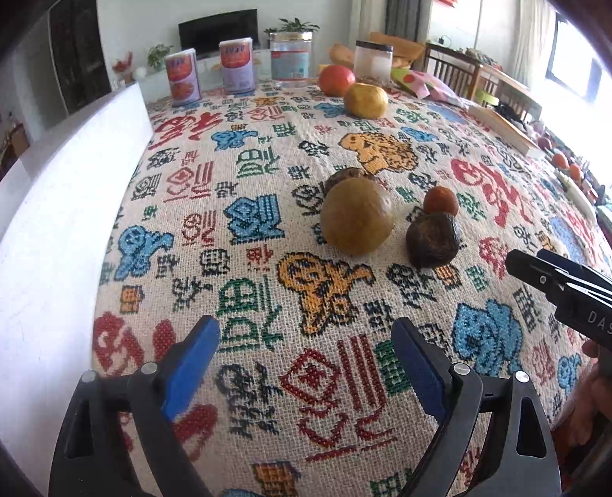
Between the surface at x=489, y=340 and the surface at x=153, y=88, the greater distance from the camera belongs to the surface at x=153, y=88.
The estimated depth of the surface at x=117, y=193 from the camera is 190 millimeters.
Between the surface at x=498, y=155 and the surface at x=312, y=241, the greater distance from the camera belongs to the surface at x=498, y=155.
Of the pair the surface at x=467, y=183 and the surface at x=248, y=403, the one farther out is the surface at x=467, y=183.
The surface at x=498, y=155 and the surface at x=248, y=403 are 475 millimeters apart.
